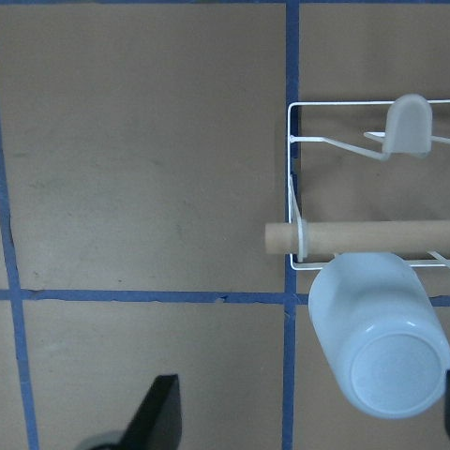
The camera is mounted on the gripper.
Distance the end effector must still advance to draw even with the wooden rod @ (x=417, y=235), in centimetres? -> 2.8 centimetres.
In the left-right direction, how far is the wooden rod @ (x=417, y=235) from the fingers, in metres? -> 0.047 metres to the right.
